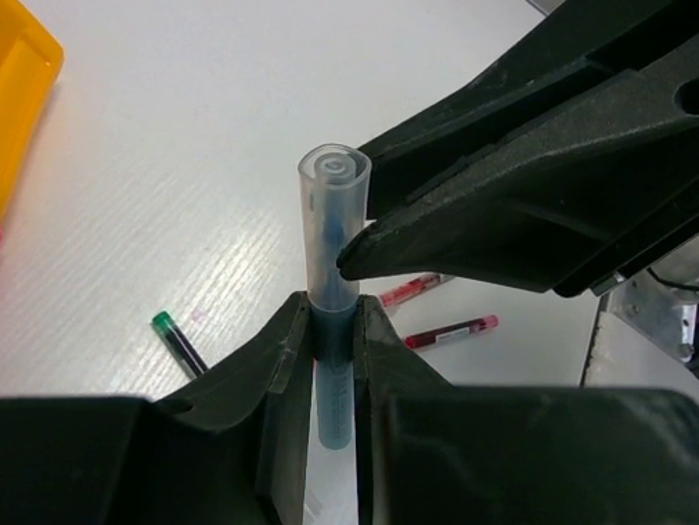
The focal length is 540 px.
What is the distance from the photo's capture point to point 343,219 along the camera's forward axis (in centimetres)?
10.5

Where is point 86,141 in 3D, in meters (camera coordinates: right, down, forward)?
(-0.162, -0.074, 0.330)

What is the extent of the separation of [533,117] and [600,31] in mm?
23

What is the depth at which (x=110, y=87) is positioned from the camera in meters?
0.350

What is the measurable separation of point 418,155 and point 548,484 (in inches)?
3.37

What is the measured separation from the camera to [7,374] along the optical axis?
0.268 m

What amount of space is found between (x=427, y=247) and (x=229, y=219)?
0.251 meters

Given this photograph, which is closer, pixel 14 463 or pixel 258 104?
pixel 14 463

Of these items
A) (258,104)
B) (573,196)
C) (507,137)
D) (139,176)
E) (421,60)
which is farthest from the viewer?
(421,60)

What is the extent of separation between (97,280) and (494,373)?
266mm

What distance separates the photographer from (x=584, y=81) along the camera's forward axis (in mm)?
113

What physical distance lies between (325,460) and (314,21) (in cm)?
34.5

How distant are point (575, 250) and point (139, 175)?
0.906 ft

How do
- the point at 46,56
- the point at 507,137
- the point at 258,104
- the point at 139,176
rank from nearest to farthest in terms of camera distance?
the point at 507,137 < the point at 46,56 < the point at 139,176 < the point at 258,104

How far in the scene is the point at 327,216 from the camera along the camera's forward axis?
104 mm

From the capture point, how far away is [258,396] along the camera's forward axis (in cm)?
8.0

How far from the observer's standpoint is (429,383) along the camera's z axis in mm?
85

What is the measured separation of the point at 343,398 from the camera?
0.492 ft

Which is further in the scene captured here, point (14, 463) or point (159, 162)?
point (159, 162)

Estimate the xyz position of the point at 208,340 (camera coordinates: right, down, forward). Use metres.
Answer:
(-0.081, 0.045, 0.314)

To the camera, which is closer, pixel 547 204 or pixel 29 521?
pixel 29 521

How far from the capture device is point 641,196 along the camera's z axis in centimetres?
13.0

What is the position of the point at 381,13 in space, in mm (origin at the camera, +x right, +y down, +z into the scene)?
(29, -228, 487)
